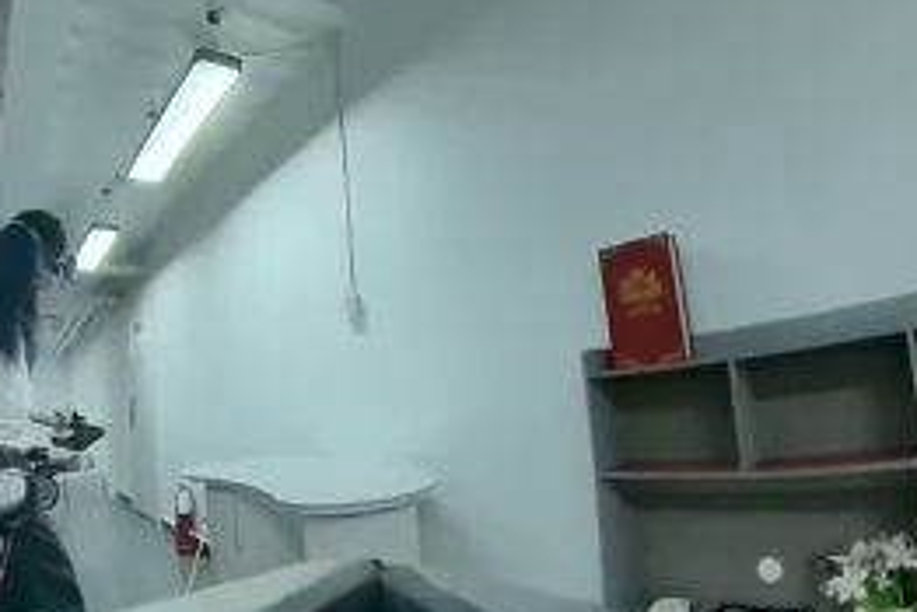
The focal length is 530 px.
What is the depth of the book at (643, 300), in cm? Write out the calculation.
Physical size ≈ 27.0 cm
Endpoints: (635, 237), (653, 366)
Size in pixels = sqrt((653 - 635)^2 + (366 - 237)^2) = 130 px
Depth = focal length * physical size / size in pixels = 530 * 27.0 / 130 = 110.1 cm
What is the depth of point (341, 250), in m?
1.991
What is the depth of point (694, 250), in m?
1.015
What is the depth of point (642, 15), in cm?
111.9
